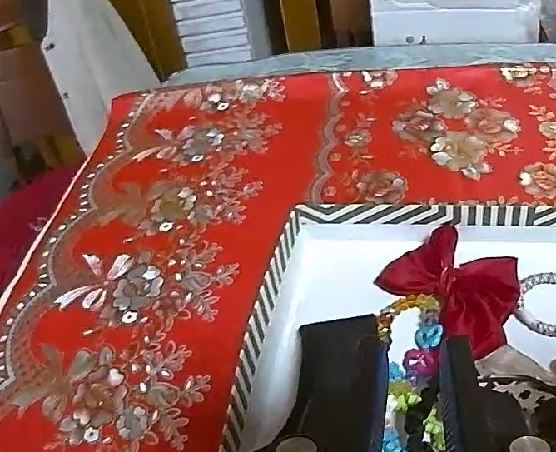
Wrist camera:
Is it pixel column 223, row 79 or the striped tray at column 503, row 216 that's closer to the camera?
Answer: striped tray at column 503, row 216
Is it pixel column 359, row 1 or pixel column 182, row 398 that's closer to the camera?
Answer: pixel column 182, row 398
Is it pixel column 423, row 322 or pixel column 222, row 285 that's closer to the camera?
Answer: pixel column 423, row 322
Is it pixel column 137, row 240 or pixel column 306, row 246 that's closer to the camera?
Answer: pixel column 306, row 246
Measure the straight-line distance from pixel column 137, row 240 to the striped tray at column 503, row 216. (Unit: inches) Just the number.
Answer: 13
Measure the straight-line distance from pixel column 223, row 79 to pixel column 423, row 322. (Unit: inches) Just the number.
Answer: 17
